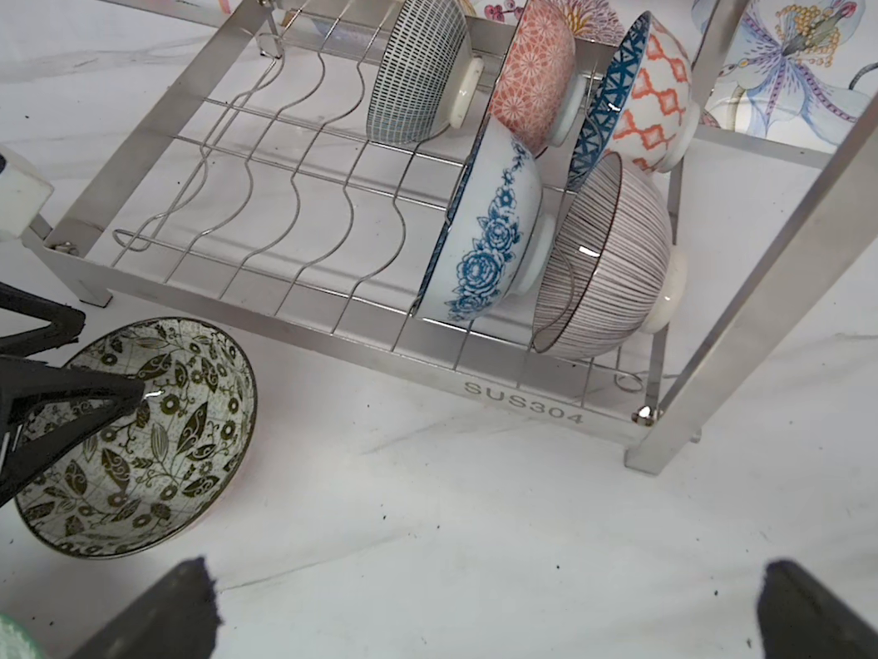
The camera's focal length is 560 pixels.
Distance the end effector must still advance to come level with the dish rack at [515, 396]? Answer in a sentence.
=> I'd say 173mm.
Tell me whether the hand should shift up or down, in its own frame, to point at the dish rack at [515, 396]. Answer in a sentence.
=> In the gripper's frame, the vertical direction toward the dish rack at [515, 396] is down.
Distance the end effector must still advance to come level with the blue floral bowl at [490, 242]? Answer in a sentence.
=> I'd say 191mm.
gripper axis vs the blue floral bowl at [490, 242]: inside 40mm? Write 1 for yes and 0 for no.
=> 1
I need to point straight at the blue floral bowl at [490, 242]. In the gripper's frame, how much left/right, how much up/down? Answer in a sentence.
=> The gripper should go 8mm to the right and 24mm down.
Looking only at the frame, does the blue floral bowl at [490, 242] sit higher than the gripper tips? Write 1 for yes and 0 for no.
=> 1.
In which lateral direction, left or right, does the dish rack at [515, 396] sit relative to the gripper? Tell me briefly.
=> From what I can see, right.
